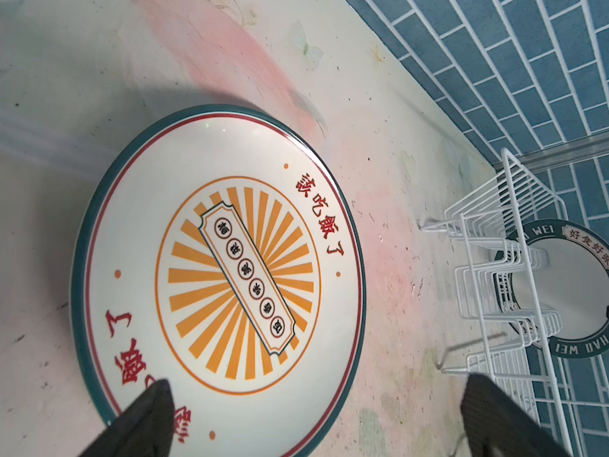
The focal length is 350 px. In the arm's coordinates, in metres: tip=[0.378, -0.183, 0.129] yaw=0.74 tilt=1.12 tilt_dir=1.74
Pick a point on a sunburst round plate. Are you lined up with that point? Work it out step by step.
Sunburst round plate: pixel (220, 270)
Spot straight below the gripper: (137, 375)
Gap right in the picture ≈ 0.044 m
Gap up in the picture ≈ 0.051 m
Picture right, in the arm's axes = (cos(yaw), sin(yaw)) = (cos(0.74), sin(0.74)) = (0.738, 0.674)
Picture up, in the arm's axes = (-sin(yaw), cos(yaw)) = (-0.674, 0.738)
Move = gap right * picture right + gap up * picture up = 0.044 * (0.738, 0.674) + 0.051 * (-0.674, 0.738) = (-0.002, 0.067) m
Goal = tip + move = (0.378, -0.183) + (-0.002, 0.067) = (0.376, -0.116) m
Distance to move = sqrt((-0.002)^2 + 0.067^2) = 0.067 m
Lined up (within 0.02 m)? 0.067 >= 0.02, so no
